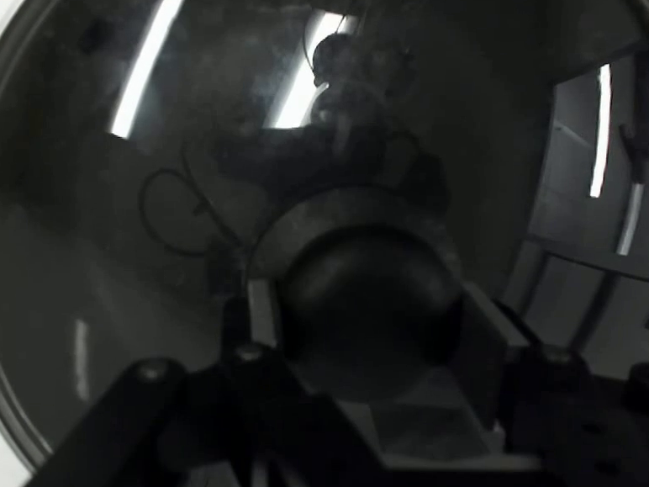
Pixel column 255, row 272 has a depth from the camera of 0.169 metres.
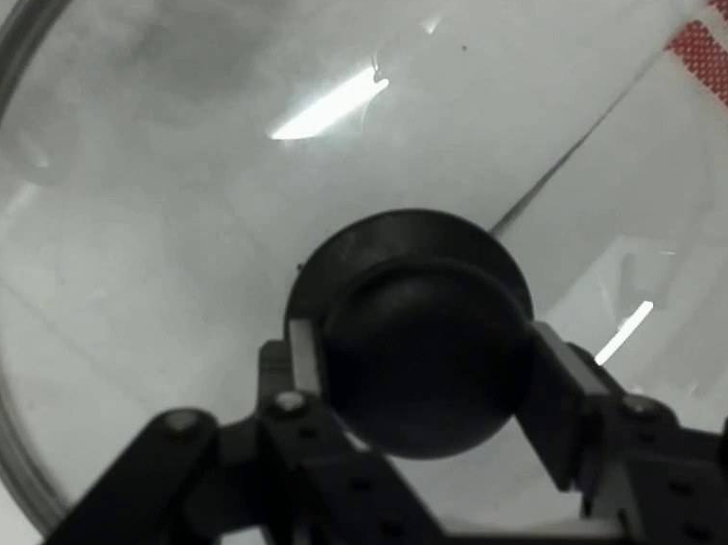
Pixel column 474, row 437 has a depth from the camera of 0.158 metres.
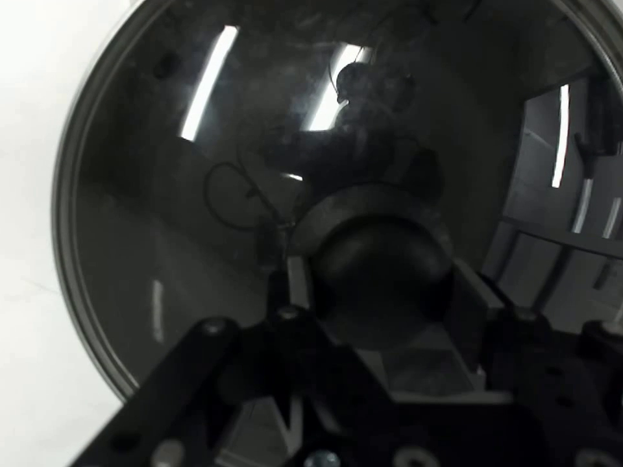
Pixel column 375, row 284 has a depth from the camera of 0.155 metres.
